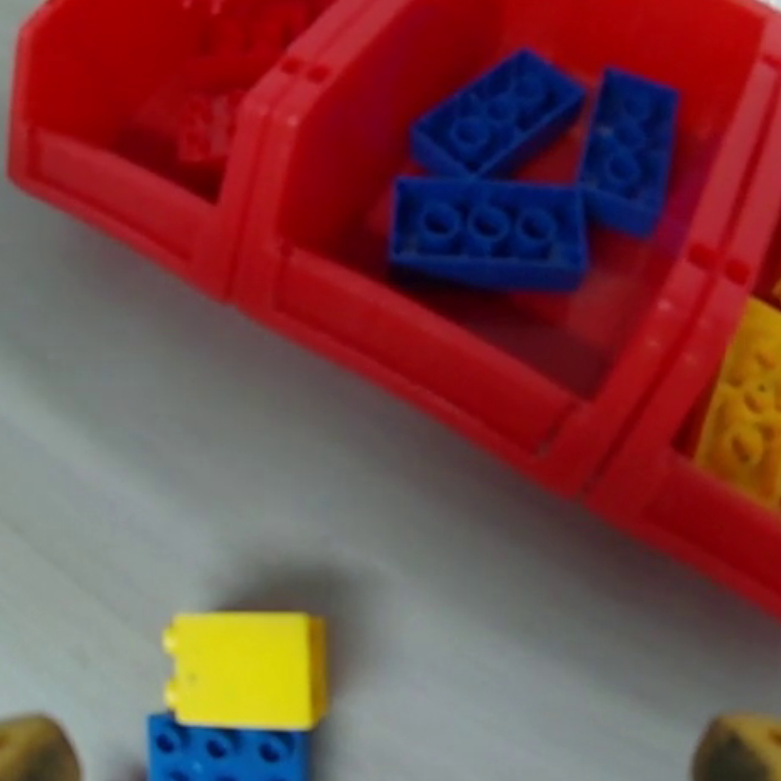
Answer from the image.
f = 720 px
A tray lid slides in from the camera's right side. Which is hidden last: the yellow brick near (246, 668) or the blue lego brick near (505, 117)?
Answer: the yellow brick
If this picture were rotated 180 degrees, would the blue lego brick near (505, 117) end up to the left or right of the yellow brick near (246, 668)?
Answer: left
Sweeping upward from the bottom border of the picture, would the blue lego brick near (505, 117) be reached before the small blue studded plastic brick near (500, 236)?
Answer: no
